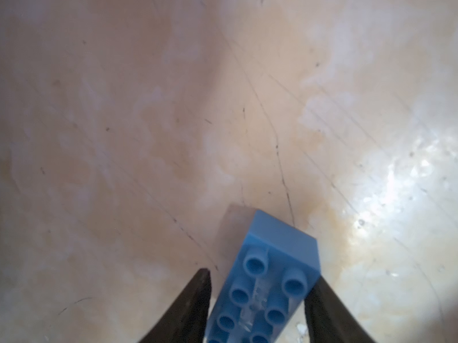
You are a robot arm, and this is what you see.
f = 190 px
<question>Robot, how far are your fingertips from the blue lego brick in mm? Number only.</question>
<answer>26</answer>
